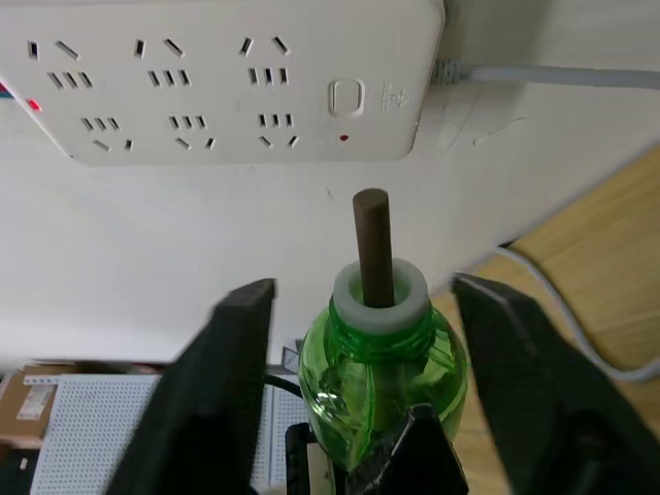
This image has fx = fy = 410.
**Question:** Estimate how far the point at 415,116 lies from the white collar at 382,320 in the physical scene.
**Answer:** 5.1 inches

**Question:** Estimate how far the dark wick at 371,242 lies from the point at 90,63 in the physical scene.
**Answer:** 5.8 inches

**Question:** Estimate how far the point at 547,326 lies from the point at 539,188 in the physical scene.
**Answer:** 11.8 inches

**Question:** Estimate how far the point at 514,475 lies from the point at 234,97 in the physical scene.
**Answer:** 6.6 inches

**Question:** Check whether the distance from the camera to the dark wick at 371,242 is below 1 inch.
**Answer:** no

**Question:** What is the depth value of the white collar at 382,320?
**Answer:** 3.4 inches

